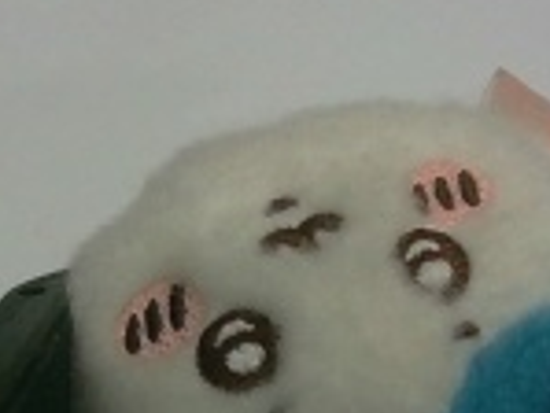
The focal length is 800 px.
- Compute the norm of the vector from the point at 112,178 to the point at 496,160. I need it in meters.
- 0.131 m
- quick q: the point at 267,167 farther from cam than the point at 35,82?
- no
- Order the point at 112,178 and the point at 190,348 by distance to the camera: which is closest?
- the point at 190,348
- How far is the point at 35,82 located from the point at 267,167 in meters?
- 0.151 m
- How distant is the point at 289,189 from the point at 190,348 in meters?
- 0.017 m
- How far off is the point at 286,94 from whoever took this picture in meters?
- 0.211 m
